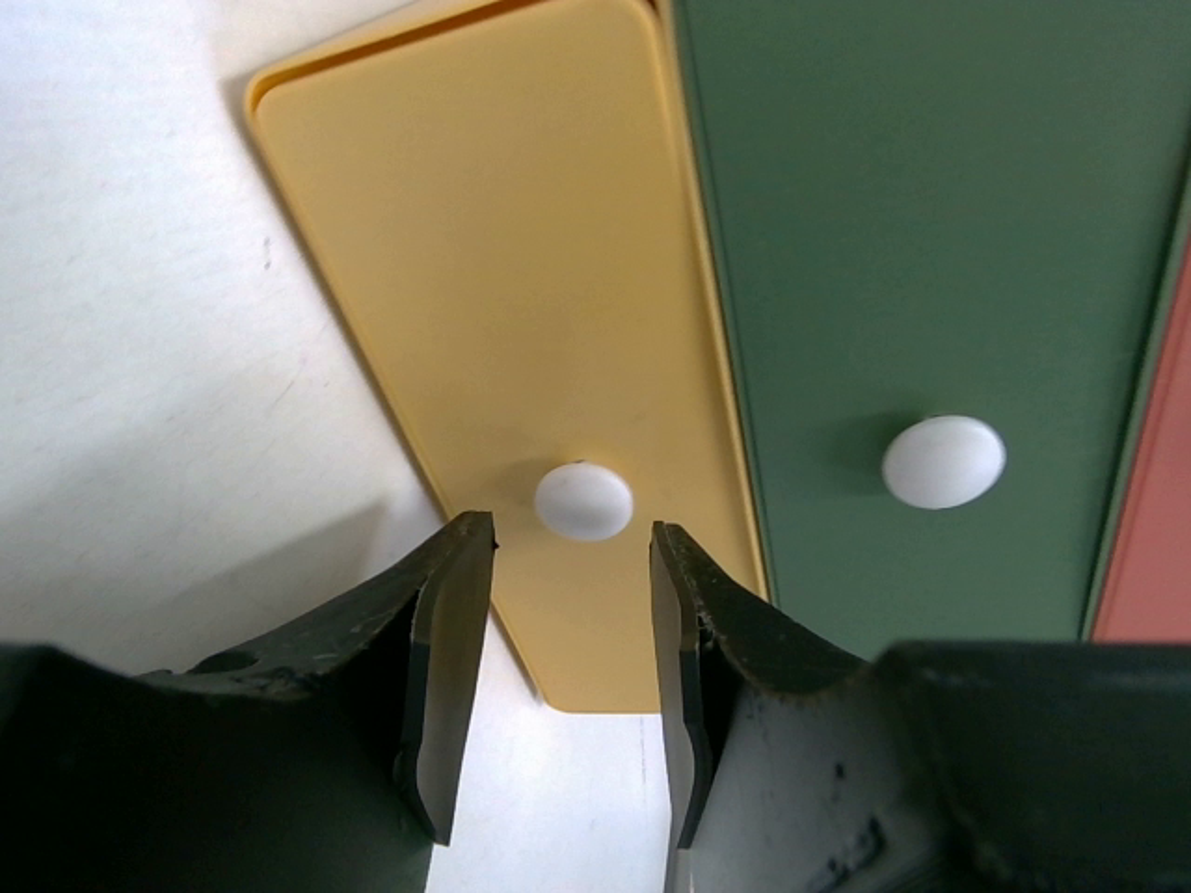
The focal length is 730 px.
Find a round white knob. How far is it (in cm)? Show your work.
Pixel: (944, 460)
Opposite edges: (929, 418), (958, 505)
Size in pixels = √((958 − 929)² + (505 − 418)²) = 92 px
True size ≈ 1.9 cm
Distance from the camera = focal length × true size / size in pixels = 730 × 1.9 / 92 = 15.1 cm
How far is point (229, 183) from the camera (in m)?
0.119
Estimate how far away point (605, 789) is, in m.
0.282
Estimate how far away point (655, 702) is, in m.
0.214
